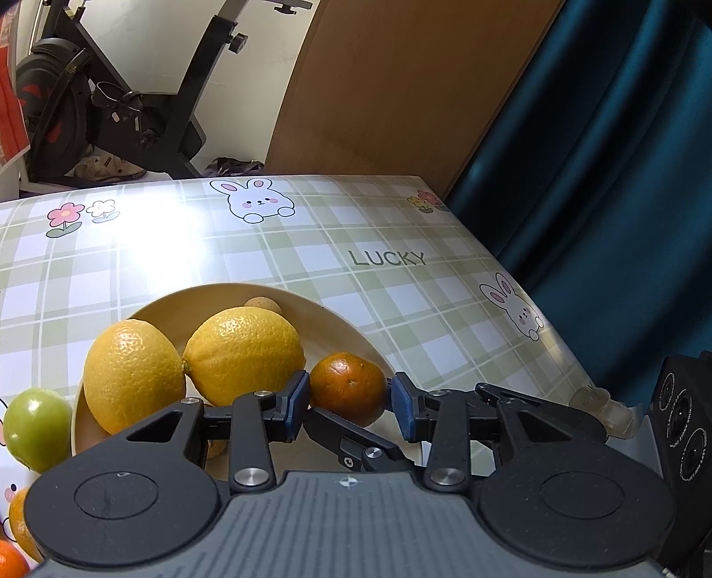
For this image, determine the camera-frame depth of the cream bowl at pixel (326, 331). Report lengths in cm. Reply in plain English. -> The camera is separated from the cream bowl at pixel (326, 331) by 21.6 cm.
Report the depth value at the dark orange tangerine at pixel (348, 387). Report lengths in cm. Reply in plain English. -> The depth of the dark orange tangerine at pixel (348, 387) is 14.5 cm.
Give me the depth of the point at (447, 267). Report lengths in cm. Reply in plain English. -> Relative to the camera, the point at (447, 267) sits at a depth of 35.0 cm.
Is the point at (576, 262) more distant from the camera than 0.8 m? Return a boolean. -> false
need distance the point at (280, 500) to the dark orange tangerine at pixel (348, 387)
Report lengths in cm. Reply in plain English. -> The distance from the point at (280, 500) to the dark orange tangerine at pixel (348, 387) is 9.4 cm.
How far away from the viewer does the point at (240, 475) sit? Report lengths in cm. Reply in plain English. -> The point at (240, 475) has a depth from the camera of 6.0 cm.
